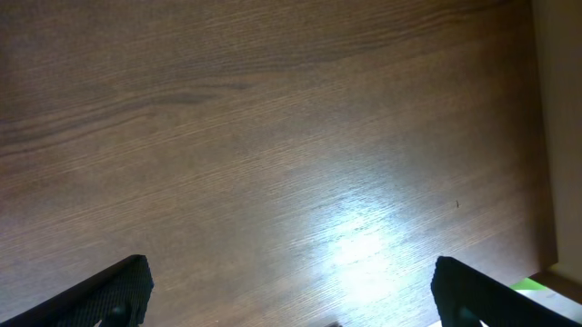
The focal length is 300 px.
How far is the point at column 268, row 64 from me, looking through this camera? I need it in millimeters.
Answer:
The depth is 311 millimeters.
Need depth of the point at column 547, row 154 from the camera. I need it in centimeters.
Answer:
Its depth is about 41.5 centimeters.
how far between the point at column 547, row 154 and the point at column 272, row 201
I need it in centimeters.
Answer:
Close to 39.9 centimeters.
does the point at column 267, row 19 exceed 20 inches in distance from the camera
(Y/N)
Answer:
N
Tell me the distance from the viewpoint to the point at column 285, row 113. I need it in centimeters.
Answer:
That's 32.2 centimeters.
